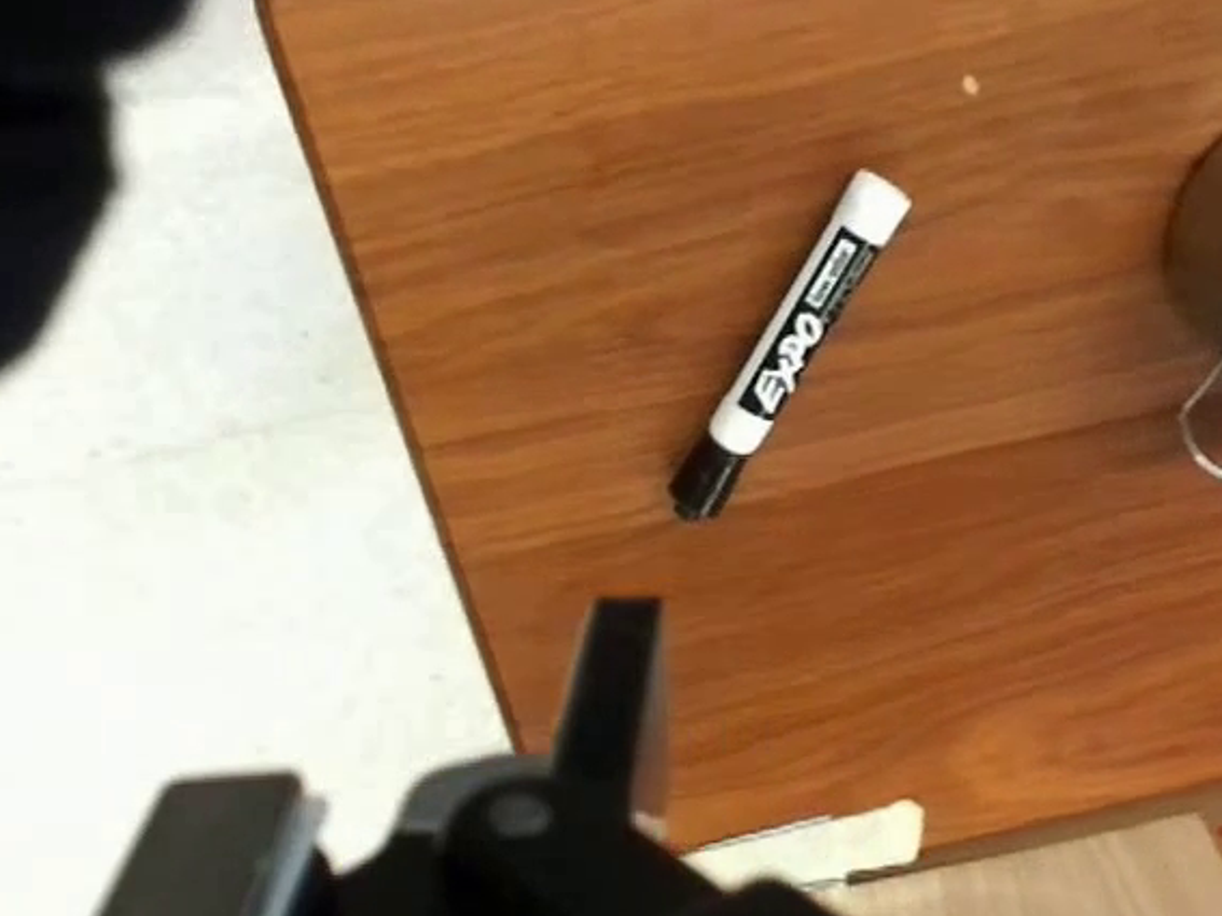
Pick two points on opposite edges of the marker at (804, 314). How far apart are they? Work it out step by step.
True size ≈ 12.4 cm
Opposite edges: (679, 515), (888, 181)
Size in pixels = √((888 − 679)² + (515 − 181)²) = 394 px
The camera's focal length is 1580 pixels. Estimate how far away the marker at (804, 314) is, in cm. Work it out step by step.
Depth = focal length × true size ÷ size in pixels = 1580 × 12.4 ÷ 394 = 49.7 cm
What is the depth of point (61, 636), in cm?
135.9
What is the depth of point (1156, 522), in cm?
52.0
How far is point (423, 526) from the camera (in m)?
1.351
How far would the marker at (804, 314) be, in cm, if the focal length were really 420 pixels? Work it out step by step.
Depth = focal length × true size ÷ size in pixels = 420 × 12.4 ÷ 394 = 13.2 cm
